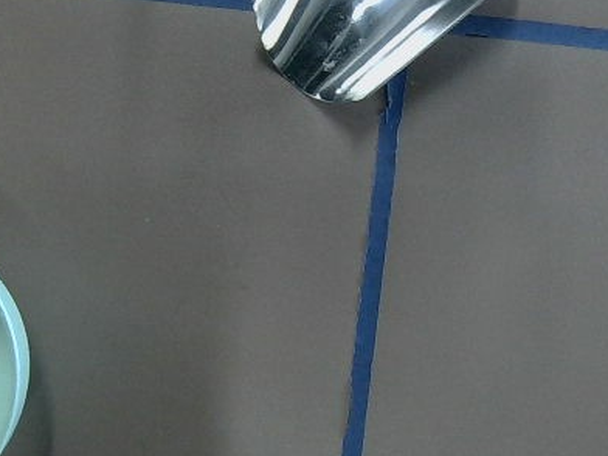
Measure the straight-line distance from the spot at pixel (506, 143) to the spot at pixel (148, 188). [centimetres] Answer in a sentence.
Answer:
From the spot at pixel (506, 143) to the spot at pixel (148, 188) it is 18 centimetres.
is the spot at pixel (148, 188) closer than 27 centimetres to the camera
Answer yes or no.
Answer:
no
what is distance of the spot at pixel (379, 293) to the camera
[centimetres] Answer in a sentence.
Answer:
The spot at pixel (379, 293) sits 35 centimetres from the camera.
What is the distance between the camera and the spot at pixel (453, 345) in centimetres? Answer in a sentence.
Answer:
The camera sees the spot at pixel (453, 345) at a depth of 35 centimetres.
